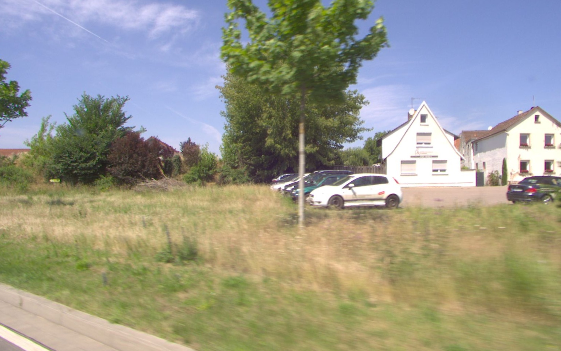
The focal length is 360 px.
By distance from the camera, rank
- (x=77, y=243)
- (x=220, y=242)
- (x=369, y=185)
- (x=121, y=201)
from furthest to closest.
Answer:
(x=121, y=201) → (x=369, y=185) → (x=77, y=243) → (x=220, y=242)

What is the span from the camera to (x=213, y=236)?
6.54 metres

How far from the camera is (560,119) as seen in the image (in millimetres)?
36160

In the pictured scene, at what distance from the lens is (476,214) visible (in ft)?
25.9

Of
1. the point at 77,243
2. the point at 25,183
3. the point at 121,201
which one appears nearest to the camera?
the point at 77,243

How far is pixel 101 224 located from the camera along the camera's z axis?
29.8 ft

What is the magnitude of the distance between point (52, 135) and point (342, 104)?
118ft

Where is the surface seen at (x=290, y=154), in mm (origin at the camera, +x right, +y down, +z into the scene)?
(873, -1726, 31317)

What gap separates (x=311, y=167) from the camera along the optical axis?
102ft

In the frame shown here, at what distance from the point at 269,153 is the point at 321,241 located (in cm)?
2833

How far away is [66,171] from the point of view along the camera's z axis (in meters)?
31.5

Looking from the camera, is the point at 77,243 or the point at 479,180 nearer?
the point at 77,243

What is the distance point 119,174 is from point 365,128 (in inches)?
870

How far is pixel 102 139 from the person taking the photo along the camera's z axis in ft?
109

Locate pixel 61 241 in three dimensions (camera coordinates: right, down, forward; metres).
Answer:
(-4.68, 1.36, 8.00)

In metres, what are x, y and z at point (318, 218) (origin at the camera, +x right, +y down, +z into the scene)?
(0.90, 0.98, 8.38)

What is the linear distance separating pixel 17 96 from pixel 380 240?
1699 cm

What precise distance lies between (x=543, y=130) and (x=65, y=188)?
4453cm

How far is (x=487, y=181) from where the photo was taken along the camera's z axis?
42.6m

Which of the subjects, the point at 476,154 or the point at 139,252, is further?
the point at 476,154

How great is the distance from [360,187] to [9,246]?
11.4m

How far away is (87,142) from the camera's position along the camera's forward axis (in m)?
31.3

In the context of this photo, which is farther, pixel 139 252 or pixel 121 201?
pixel 121 201
